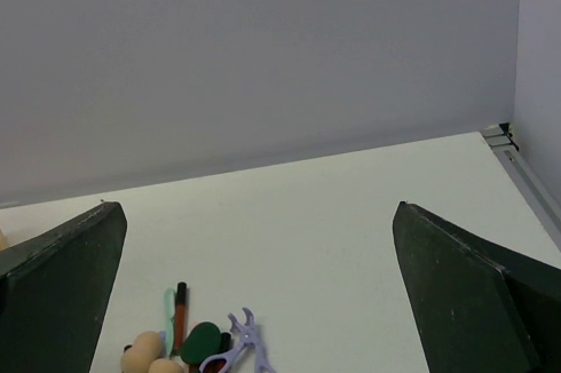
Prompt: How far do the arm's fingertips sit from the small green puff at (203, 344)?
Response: 0.404m away.

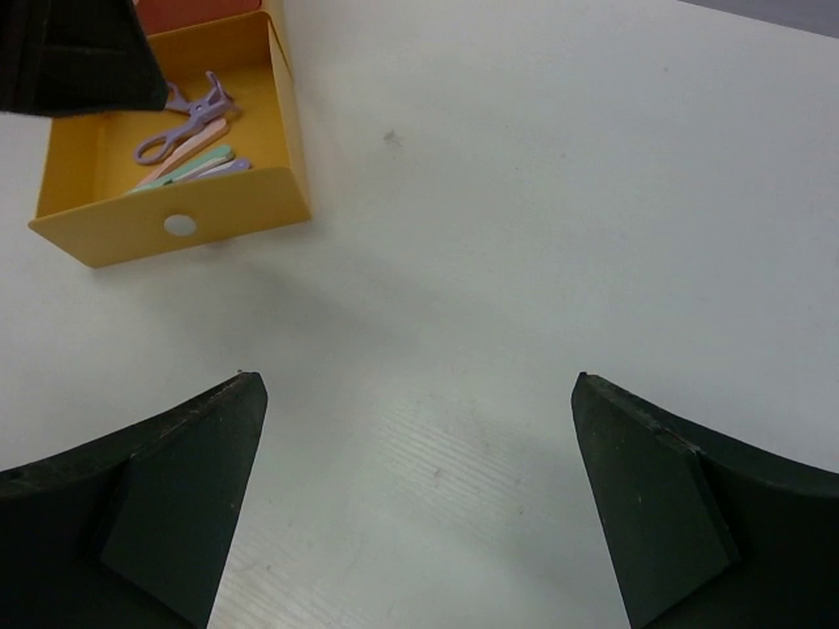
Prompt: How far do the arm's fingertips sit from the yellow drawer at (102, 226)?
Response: 0.313m away.

